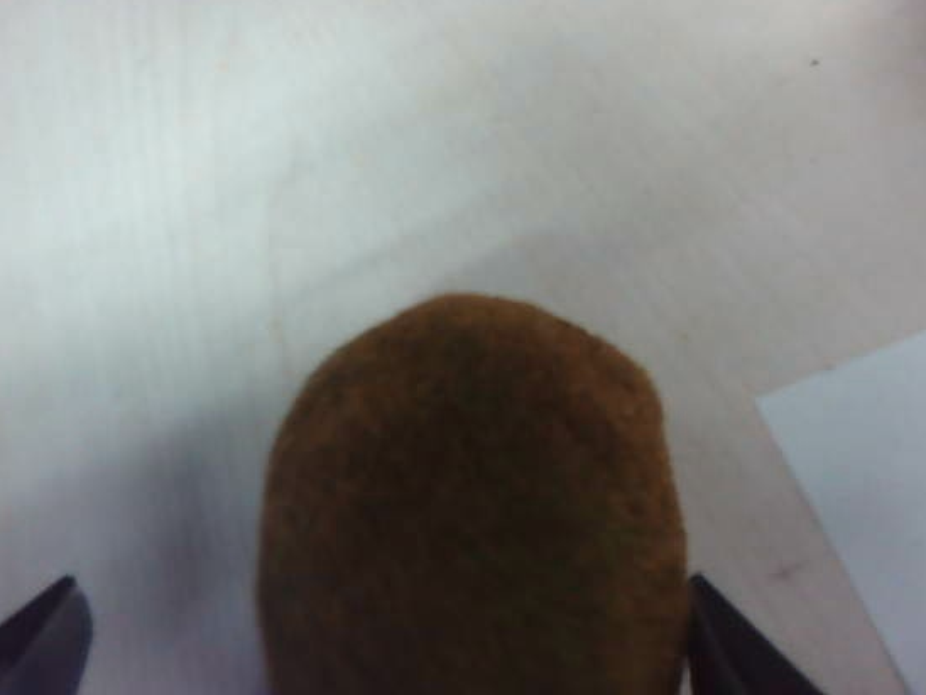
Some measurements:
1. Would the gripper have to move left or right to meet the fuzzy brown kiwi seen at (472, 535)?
The answer is right.
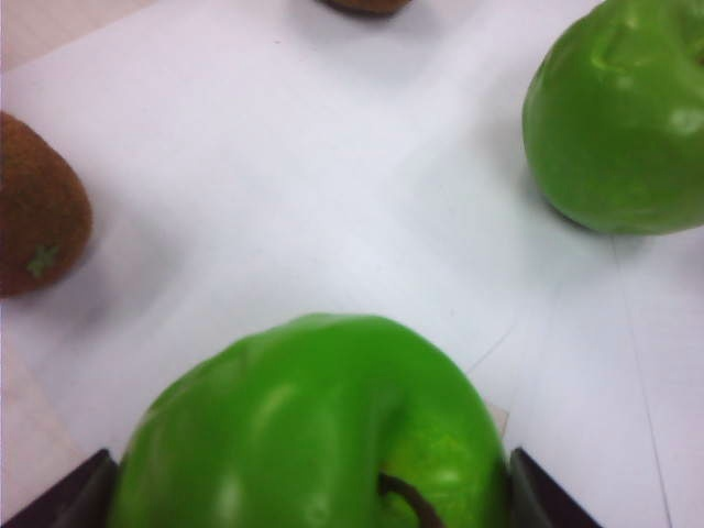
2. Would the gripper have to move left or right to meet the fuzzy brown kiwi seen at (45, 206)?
The answer is left.
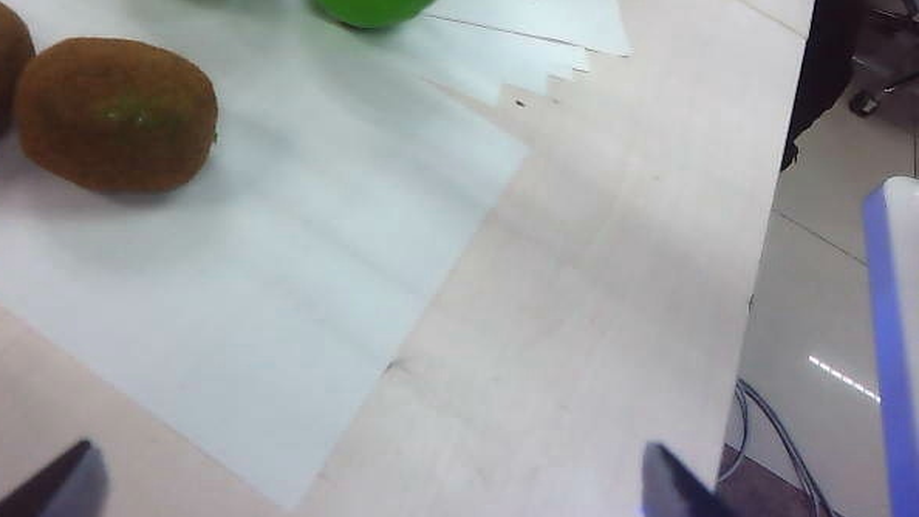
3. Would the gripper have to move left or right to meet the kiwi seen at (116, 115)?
The answer is left.
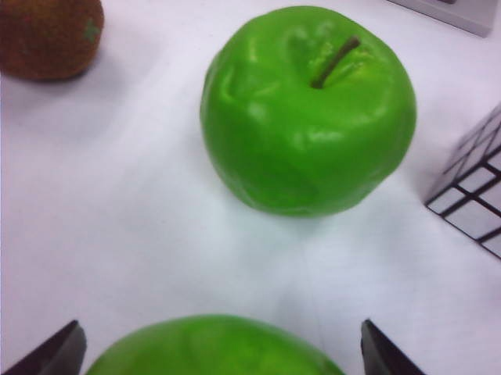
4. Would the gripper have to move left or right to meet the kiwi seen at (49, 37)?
The answer is left.
